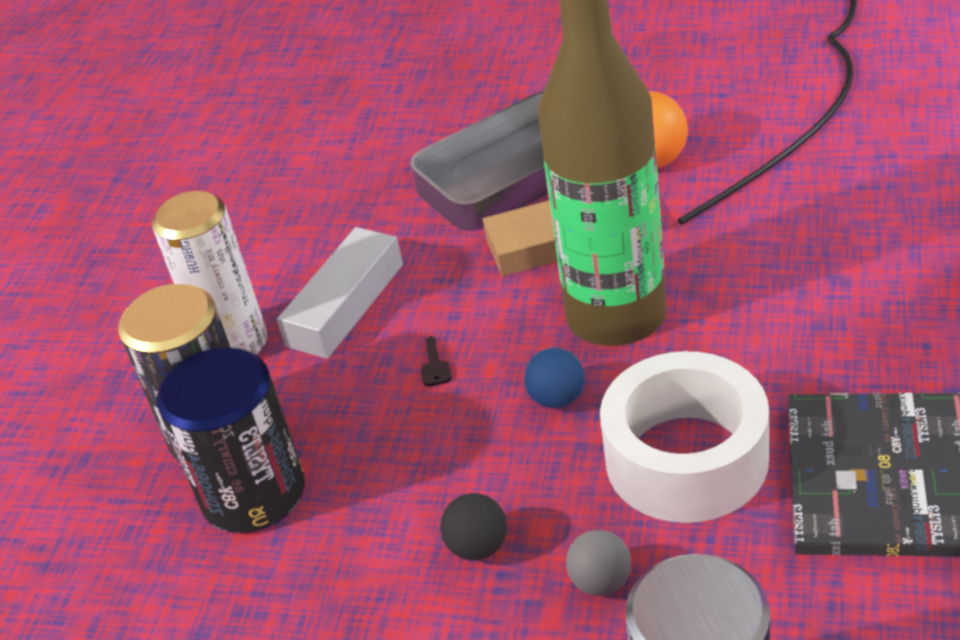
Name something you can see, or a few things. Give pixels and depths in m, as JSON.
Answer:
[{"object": "can", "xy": [210, 262], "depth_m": 1.009}]

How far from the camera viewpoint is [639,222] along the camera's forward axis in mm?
968

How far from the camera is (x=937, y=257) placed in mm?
1059

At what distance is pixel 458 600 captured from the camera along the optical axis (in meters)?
0.890

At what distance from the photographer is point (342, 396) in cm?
103.9

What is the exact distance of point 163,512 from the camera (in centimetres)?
98.0

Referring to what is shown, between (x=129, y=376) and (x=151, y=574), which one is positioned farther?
(x=129, y=376)

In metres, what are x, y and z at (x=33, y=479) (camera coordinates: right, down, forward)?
(-0.322, 0.115, 1.021)

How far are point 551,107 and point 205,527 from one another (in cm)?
36.6

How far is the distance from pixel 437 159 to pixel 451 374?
25.1 cm

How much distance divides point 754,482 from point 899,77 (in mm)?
489

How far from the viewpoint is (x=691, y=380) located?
3.119 ft

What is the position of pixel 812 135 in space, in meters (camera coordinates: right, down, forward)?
(0.278, -0.154, 1.185)

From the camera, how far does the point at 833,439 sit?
3.051ft

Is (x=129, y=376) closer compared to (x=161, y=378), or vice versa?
(x=161, y=378)

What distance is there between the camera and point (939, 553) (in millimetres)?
862

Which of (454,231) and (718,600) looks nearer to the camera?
(718,600)

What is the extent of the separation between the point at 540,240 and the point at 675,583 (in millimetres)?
414
